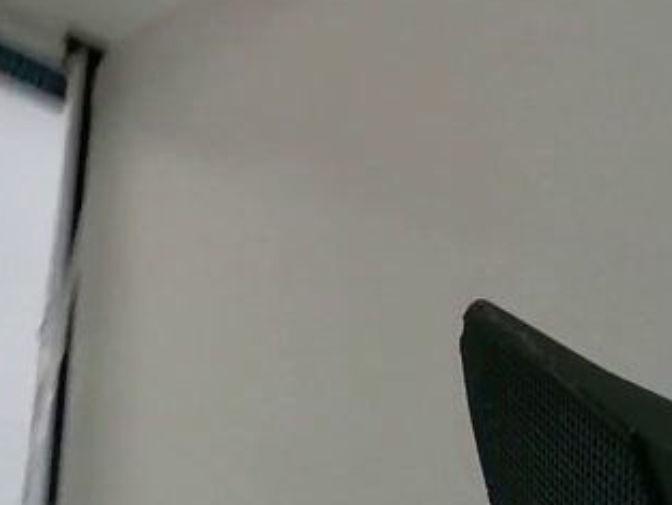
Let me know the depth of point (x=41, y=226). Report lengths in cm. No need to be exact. around 53 centimeters
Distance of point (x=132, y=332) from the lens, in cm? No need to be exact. around 55 centimeters
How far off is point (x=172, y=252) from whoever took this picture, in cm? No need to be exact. around 54 centimeters
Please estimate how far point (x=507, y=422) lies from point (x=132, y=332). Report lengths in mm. around 451 millimeters
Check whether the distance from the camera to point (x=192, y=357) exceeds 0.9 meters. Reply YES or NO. NO
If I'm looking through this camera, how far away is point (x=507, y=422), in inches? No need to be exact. around 5 inches
